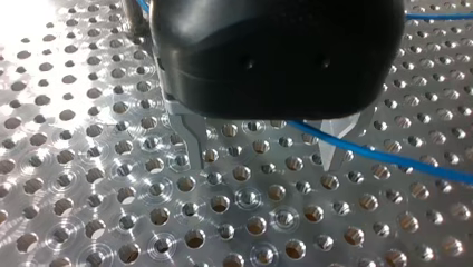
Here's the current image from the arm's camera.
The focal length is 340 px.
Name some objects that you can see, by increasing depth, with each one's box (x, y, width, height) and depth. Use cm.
metal post: [122, 0, 26, 36]; 22.6 cm
blue cable: [405, 13, 68, 7]; 25.4 cm

